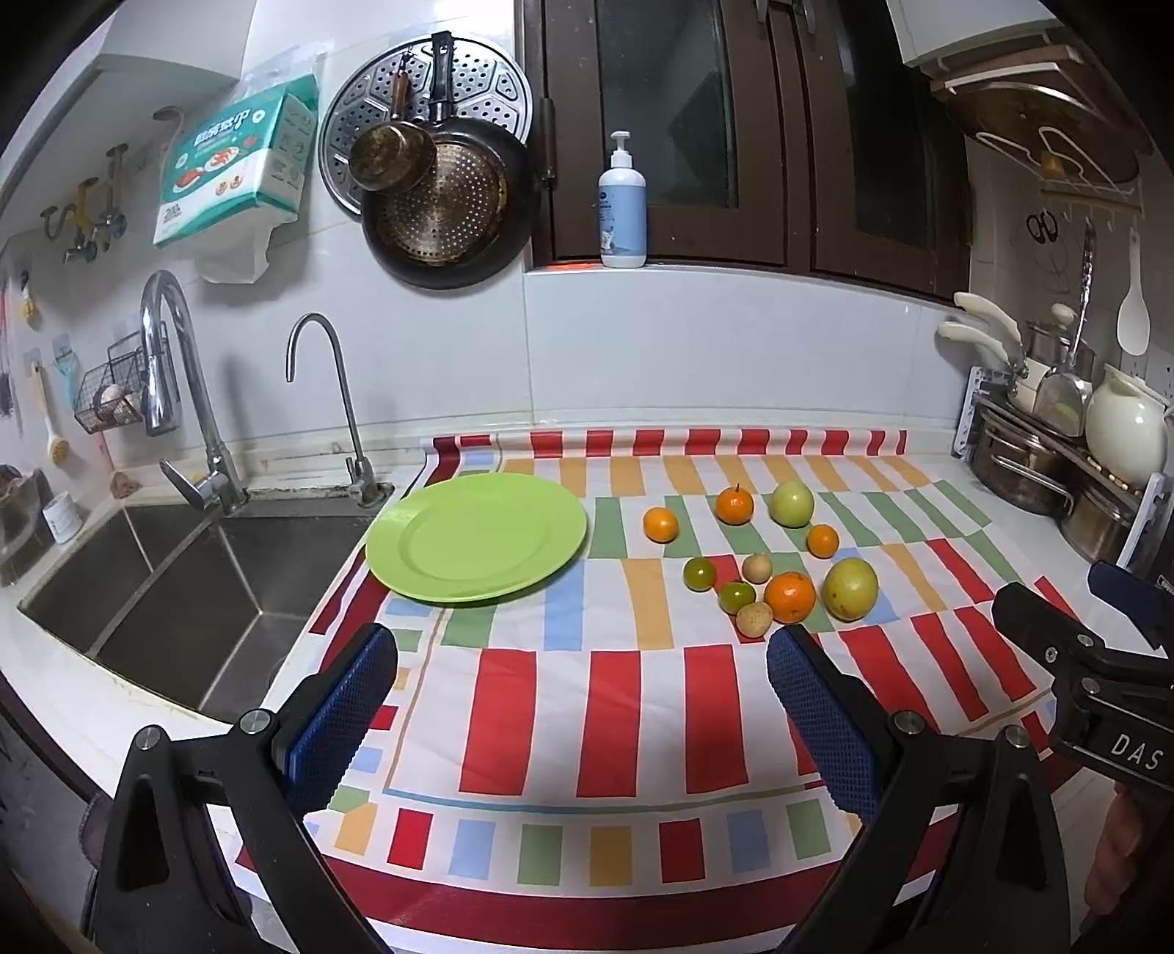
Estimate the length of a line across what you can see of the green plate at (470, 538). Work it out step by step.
Real size ≈ 21.8 cm
Edges: (365, 557), (586, 518)
Size in pixels = √((586 − 365)² + (557 − 518)²) = 224 px
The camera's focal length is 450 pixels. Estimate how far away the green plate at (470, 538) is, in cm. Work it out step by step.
Depth = focal length × real size ÷ size in pixels = 450 × 21.8 ÷ 224 = 43.8 cm
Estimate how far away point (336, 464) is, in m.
0.614
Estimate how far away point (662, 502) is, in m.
0.497
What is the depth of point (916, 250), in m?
0.503
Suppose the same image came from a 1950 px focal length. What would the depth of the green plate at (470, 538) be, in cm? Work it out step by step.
Depth = focal length × real size ÷ size in pixels = 1950 × 21.8 ÷ 224 = 189.8 cm
